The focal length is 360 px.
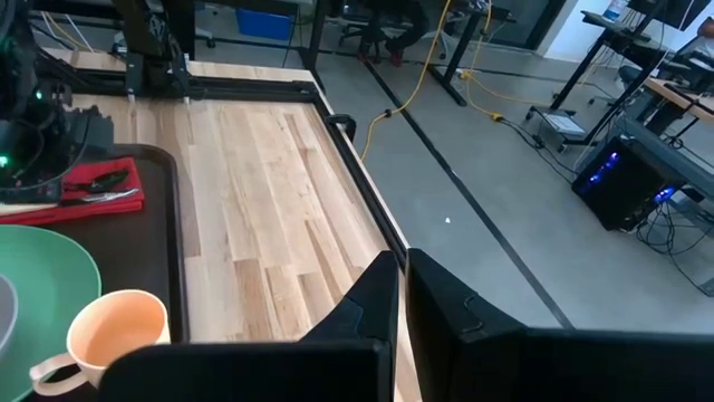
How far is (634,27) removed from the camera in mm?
2645

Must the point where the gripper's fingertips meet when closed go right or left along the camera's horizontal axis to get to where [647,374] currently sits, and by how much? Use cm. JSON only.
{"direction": "right", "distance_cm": 1.7}

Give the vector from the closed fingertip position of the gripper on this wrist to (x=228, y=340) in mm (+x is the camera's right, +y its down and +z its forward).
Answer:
(-188, 162, 361)

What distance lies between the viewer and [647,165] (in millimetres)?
2275

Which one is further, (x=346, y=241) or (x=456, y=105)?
(x=456, y=105)

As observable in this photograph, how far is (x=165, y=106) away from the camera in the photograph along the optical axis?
2.527 ft

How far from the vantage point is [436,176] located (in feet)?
7.74

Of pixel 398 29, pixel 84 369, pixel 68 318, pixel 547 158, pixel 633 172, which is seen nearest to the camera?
pixel 84 369

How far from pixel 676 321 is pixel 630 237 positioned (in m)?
0.64

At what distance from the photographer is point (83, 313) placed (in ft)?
1.19

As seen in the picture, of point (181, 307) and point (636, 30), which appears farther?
point (636, 30)

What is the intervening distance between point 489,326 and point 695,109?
295.8cm

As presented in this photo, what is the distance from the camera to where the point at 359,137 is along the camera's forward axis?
243.1cm

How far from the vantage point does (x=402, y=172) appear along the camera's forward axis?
7.508ft

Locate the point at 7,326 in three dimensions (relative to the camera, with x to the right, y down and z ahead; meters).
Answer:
(-0.347, 0.121, 0.349)

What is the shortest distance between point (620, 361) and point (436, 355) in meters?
0.04

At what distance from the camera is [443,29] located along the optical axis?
3672 mm

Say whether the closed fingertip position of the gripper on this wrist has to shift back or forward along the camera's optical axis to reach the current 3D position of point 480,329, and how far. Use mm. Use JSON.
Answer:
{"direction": "back", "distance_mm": 50}

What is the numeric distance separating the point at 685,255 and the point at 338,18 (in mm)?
3460

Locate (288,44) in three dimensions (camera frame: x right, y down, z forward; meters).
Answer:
(-0.660, -1.391, 3.168)

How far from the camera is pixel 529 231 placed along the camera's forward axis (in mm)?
2203

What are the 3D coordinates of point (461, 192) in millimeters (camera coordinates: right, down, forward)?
(628, -60, 2309)

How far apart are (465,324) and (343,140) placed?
2.647 ft

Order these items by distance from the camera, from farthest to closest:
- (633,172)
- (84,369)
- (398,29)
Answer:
(398,29)
(633,172)
(84,369)

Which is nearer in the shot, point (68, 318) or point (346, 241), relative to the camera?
point (68, 318)

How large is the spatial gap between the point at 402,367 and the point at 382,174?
1.76 metres

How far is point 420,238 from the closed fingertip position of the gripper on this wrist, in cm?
183.6
